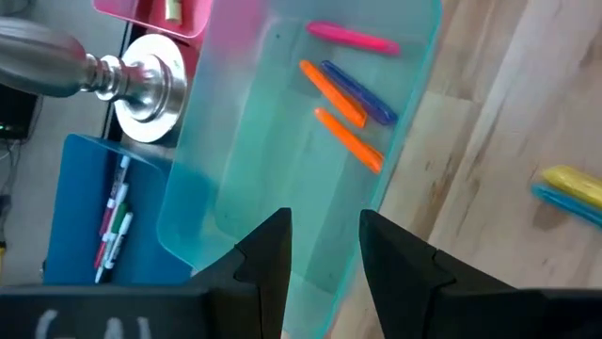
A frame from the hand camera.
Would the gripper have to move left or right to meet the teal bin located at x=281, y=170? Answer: Left
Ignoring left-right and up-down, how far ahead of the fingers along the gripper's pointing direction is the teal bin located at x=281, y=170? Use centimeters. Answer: 19.0cm
